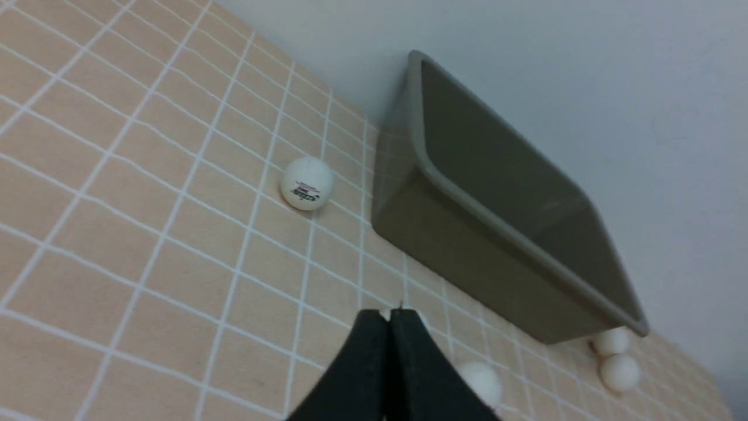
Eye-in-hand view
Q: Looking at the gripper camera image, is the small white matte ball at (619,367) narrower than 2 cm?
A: nope
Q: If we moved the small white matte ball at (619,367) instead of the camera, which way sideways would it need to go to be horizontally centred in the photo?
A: left
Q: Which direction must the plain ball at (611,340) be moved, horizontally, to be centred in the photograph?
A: left
